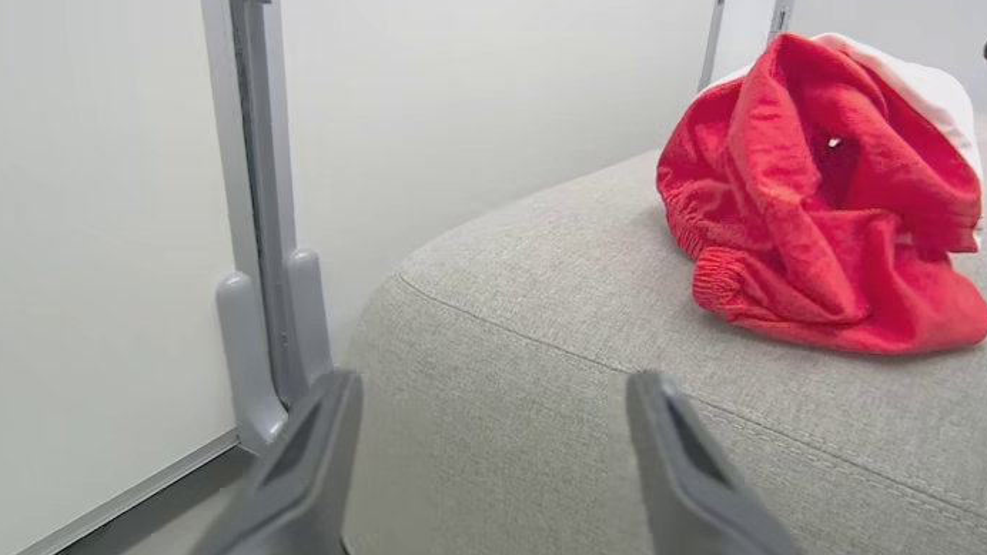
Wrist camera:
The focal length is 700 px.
Input: I'd like to know the width of the red cloth. (Unit: millimeters) Just the number.
Output: 155
Input: how far away is the red cloth from the camera in this shot
(Unit: millimeters) Just the number.
Output: 343
